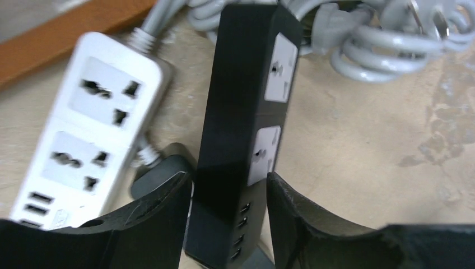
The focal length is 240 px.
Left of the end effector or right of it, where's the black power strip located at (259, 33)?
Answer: Right, that's it.
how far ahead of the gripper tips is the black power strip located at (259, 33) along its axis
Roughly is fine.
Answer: 3 centimetres forward.
